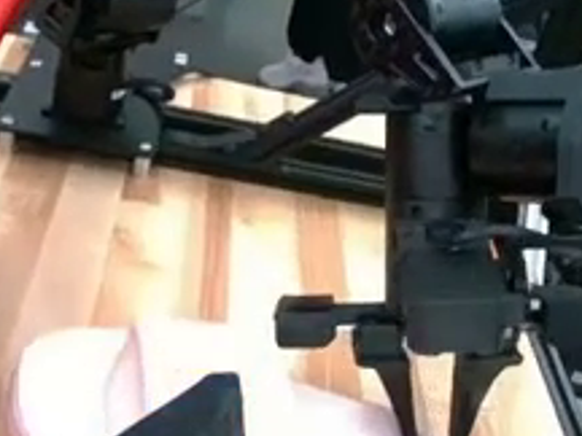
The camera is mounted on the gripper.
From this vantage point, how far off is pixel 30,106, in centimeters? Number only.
73.3
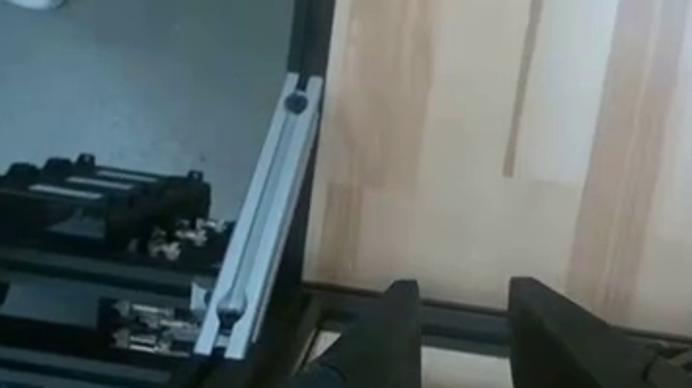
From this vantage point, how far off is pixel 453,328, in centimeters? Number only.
33.4
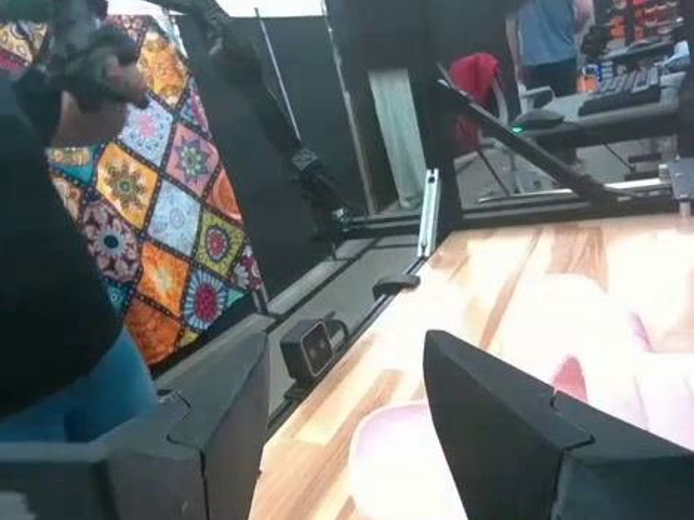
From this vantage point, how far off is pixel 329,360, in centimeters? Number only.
49.3
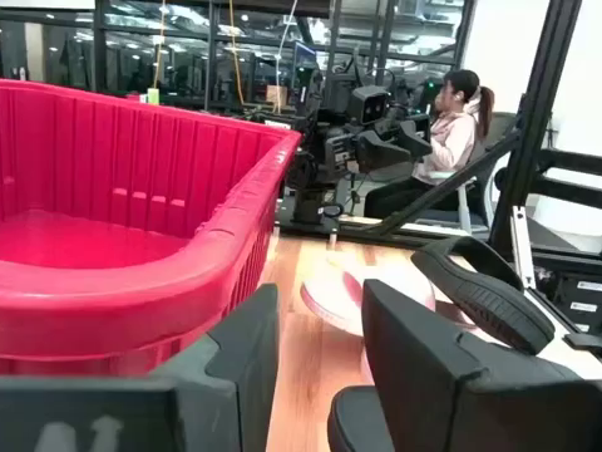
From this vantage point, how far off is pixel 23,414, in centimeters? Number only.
3.4
